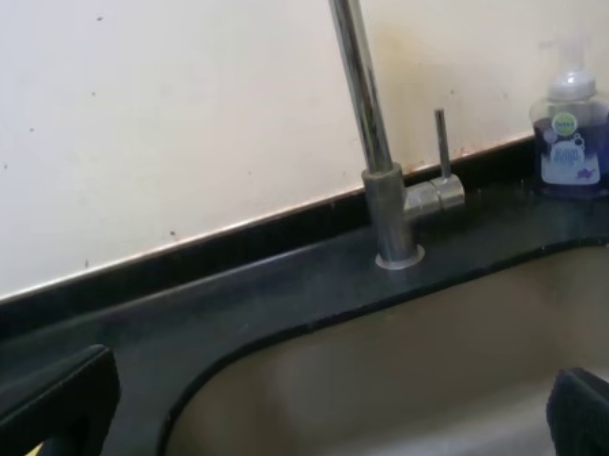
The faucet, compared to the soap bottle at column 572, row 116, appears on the left side in the image.
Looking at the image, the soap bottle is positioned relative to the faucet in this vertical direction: up.
